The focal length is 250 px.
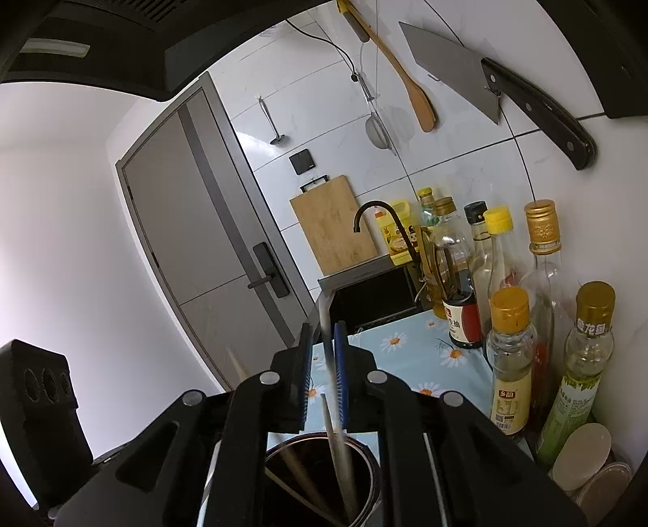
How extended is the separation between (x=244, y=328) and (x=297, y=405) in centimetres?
135.9

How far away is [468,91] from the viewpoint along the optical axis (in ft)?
0.61

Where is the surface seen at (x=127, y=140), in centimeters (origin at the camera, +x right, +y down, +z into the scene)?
(-127.1, -84.0, 109.4)

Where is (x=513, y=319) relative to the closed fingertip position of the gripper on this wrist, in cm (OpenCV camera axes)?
(14.0, 0.1, 1.1)

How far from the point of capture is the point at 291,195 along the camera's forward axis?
1.03 m

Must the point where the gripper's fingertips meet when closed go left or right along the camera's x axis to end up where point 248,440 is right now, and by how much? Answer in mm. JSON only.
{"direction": "left", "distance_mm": 20}

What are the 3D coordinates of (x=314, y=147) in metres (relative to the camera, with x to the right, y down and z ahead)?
(-0.029, -0.502, 0.947)

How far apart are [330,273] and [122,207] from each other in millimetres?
1451

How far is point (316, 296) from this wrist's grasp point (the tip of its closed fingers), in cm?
103.4

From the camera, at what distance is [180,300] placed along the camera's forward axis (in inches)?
53.86

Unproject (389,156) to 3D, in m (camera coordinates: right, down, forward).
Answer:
(0.270, -0.449, 0.900)

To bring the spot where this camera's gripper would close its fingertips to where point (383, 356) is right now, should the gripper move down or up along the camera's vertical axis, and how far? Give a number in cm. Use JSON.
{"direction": "down", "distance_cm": 14.3}

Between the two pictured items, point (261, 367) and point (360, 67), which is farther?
point (261, 367)

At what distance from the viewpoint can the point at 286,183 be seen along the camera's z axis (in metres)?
1.02

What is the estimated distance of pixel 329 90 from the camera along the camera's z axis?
0.85 metres

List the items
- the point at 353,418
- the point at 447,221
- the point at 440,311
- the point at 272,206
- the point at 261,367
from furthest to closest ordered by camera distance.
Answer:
1. the point at 261,367
2. the point at 272,206
3. the point at 440,311
4. the point at 447,221
5. the point at 353,418

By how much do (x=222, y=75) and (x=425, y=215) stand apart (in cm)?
120.2

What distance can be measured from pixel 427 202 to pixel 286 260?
74.0 cm

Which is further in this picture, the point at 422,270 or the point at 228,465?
the point at 422,270

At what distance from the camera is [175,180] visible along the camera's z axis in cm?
113.5

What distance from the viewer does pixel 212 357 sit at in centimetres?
146.3

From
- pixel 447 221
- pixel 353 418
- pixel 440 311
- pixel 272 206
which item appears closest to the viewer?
pixel 353 418

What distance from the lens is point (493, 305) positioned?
15.6 cm

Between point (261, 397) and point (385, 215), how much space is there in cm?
93.4

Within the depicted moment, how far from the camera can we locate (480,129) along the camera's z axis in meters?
0.22

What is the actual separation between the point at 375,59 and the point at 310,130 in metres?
0.52

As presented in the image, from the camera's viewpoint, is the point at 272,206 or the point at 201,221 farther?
the point at 201,221
